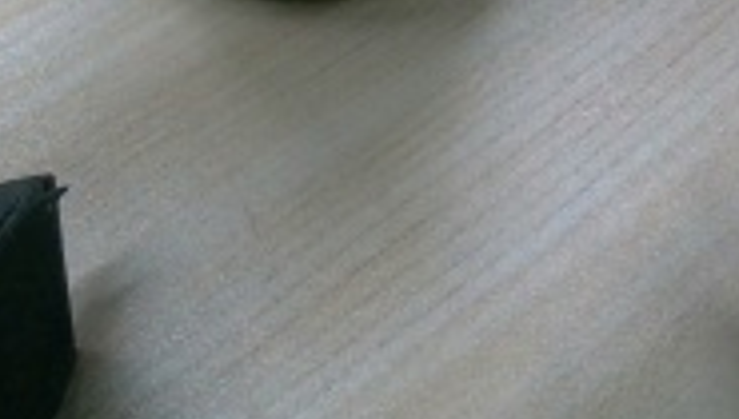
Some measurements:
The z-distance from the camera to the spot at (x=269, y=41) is 122mm.
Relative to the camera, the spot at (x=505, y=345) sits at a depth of 105mm.
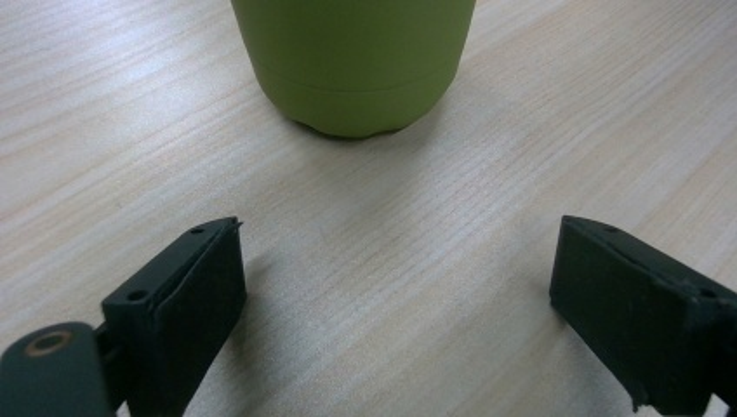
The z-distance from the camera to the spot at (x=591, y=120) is 133mm.
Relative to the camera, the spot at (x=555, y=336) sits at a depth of 98mm.
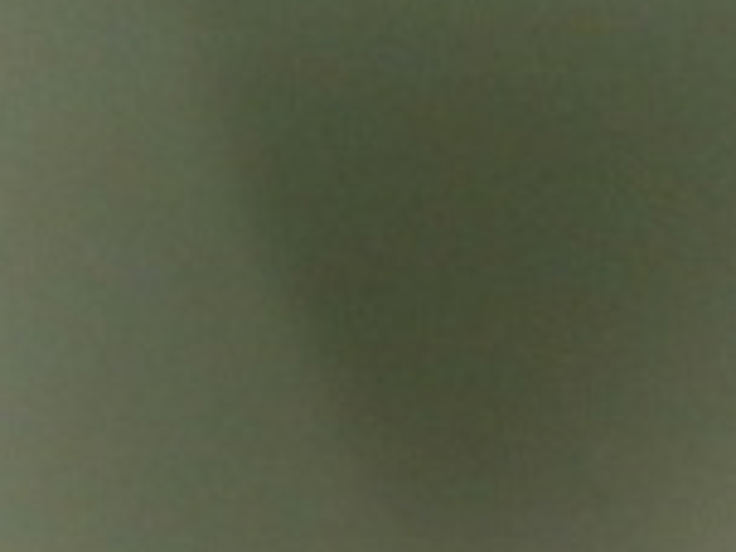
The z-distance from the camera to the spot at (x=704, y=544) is 53mm.
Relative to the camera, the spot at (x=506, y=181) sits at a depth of 42mm.
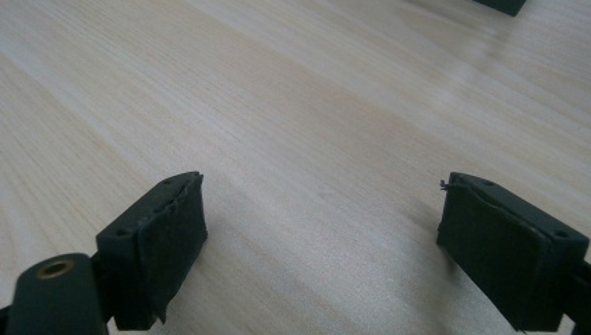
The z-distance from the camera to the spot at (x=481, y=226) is 71mm.
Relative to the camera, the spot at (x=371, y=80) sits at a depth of 137mm.
